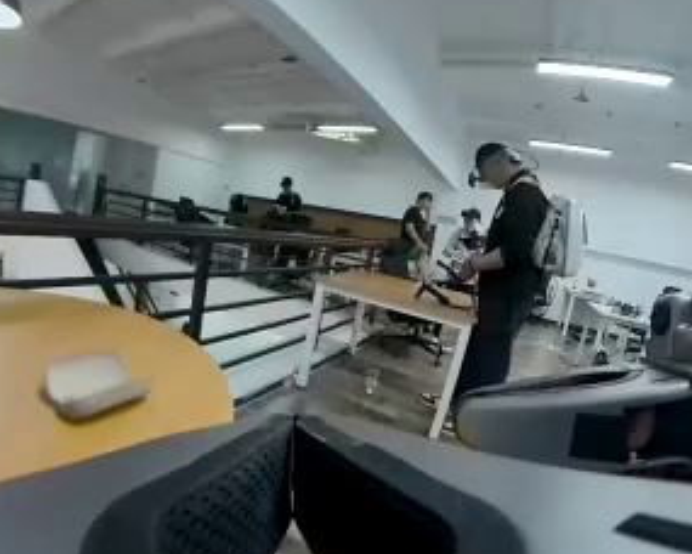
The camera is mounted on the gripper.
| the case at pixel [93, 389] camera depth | 0.48 m. |
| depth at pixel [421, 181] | 6.48 m. |
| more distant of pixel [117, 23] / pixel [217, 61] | Pixel [217, 61]. |
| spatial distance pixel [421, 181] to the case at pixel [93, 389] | 6.53 m. |
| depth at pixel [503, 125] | 5.95 m. |
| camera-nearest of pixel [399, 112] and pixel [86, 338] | Pixel [86, 338]. |
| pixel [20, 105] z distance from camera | 4.03 m. |
